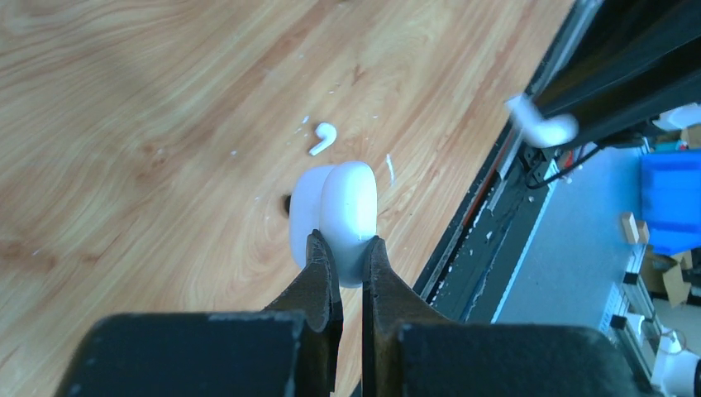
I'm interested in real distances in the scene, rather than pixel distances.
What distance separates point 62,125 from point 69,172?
1.13 inches

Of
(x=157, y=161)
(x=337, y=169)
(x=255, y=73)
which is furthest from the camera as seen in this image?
(x=255, y=73)

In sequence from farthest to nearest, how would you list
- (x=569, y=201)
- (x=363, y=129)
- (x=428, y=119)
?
1. (x=569, y=201)
2. (x=428, y=119)
3. (x=363, y=129)

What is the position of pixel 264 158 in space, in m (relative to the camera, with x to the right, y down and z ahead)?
(-0.075, -0.036, 0.292)

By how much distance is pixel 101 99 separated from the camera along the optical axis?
0.741ft

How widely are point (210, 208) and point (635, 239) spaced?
88.8 cm

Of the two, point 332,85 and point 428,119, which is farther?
point 428,119

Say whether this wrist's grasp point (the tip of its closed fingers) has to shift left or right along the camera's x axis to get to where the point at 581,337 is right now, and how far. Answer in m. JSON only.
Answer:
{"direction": "right", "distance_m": 0.023}

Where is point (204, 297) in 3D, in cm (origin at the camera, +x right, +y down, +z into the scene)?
(-11.4, 7.2, 26.7)

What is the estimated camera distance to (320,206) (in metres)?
0.147

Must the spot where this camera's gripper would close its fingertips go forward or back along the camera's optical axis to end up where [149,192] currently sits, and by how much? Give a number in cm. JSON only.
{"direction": "forward", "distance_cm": 9.4}

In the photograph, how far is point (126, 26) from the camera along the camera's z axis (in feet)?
0.763

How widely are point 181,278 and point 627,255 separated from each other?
90.4cm

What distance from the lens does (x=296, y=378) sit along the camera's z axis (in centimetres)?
3.3

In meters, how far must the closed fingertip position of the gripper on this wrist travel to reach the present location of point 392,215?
0.230

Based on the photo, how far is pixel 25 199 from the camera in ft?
0.676

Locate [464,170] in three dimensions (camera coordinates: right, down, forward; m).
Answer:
(0.134, -0.039, 0.445)

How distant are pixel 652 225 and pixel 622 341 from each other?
0.898ft

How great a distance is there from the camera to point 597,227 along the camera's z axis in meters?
0.690

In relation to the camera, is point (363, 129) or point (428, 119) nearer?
point (363, 129)

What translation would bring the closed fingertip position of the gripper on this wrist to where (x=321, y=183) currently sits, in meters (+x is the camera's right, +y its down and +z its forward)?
(-0.015, -0.026, 0.012)

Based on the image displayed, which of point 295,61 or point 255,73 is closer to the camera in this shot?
point 255,73

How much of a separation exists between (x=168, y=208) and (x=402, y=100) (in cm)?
24.9

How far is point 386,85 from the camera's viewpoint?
1.200ft

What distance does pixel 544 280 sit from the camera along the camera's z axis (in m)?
0.568

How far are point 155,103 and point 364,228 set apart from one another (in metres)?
0.192

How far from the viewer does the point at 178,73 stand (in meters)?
0.252
